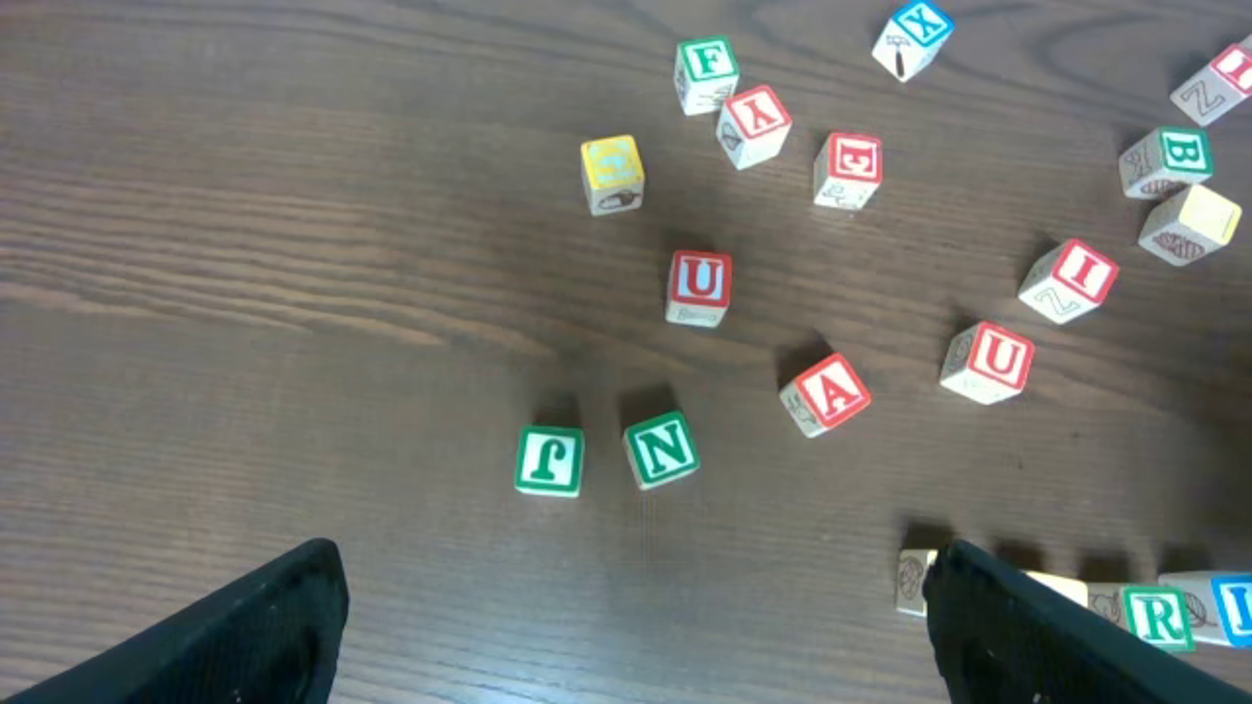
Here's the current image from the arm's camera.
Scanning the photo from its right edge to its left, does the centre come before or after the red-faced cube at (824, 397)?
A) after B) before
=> A
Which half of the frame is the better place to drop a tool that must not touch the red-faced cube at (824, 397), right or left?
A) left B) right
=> A
